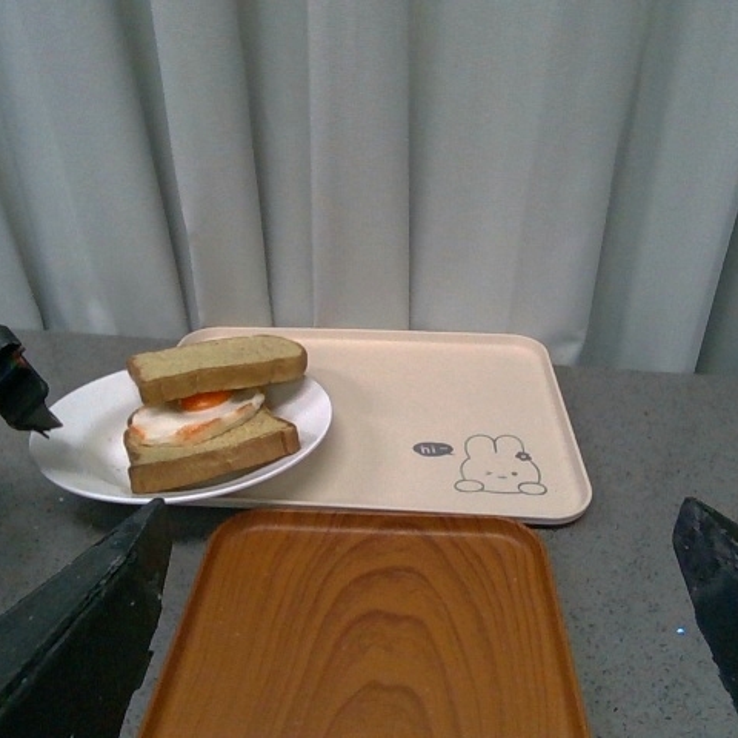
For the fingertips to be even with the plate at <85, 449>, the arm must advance 31.0 cm.
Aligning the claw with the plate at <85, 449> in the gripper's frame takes 22.6 cm to the left and 22.1 cm down.
